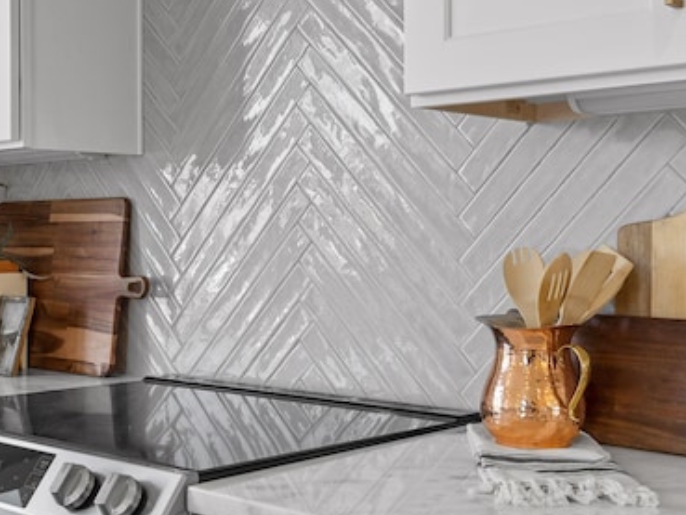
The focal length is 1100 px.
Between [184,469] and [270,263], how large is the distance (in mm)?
864

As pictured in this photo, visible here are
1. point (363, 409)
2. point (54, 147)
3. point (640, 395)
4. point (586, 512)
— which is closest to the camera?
point (586, 512)

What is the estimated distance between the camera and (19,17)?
7.40 feet

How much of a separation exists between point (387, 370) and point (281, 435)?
1.28 feet

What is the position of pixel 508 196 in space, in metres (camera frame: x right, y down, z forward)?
(0.28, -0.10, 1.86)

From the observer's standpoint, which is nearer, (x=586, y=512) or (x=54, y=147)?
(x=586, y=512)

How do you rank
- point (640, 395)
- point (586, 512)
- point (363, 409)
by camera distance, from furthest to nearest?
1. point (363, 409)
2. point (640, 395)
3. point (586, 512)

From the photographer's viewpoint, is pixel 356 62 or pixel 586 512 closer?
pixel 586 512

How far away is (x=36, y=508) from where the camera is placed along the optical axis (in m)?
1.53

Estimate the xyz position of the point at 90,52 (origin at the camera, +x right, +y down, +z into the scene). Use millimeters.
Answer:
(-559, -452, 2398)

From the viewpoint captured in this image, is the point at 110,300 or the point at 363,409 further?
the point at 110,300

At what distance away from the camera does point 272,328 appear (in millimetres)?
2240

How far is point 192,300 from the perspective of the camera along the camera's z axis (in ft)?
7.84

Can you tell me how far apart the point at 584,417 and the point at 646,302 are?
20 cm

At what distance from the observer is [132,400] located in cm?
209

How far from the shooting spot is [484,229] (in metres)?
1.89

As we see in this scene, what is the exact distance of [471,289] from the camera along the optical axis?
1915 mm

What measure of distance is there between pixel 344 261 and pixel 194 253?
0.43m

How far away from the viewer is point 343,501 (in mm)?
1316

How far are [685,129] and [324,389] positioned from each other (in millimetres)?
852

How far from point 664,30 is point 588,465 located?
54 centimetres

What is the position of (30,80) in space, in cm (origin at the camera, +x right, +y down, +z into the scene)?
(-65, -37, 227)

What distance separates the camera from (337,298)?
2.12 m
